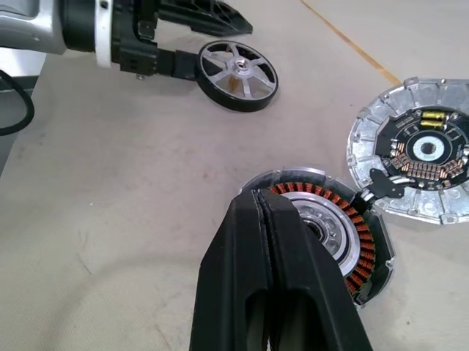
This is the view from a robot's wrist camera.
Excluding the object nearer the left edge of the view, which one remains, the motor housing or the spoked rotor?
the motor housing
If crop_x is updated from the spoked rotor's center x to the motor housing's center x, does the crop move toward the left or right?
right
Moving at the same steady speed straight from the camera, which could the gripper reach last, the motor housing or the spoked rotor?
the spoked rotor
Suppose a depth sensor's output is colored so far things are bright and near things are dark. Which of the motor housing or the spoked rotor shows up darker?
the motor housing
